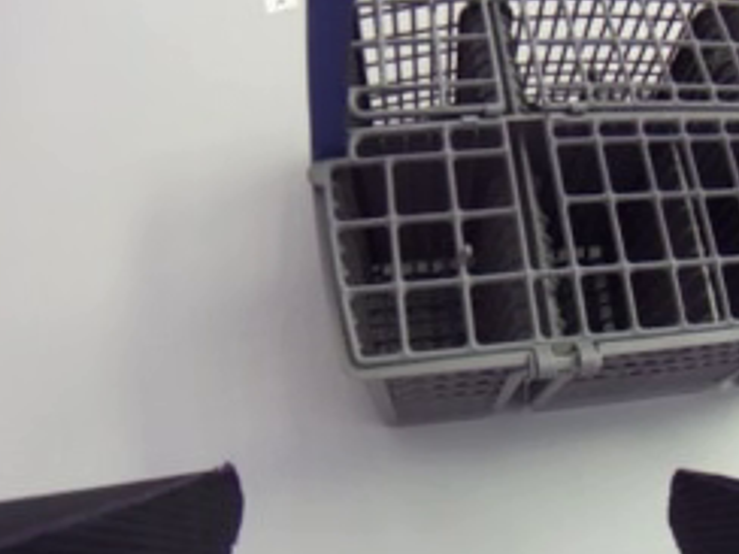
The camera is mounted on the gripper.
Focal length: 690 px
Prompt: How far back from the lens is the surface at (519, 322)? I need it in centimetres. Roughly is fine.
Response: Roughly 18cm.

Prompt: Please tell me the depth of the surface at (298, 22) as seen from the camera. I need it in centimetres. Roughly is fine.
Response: Roughly 37cm.

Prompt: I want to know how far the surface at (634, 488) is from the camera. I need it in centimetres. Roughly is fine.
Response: Roughly 27cm.

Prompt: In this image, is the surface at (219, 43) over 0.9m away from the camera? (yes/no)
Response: No.

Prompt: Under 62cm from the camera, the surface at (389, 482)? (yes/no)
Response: Yes.

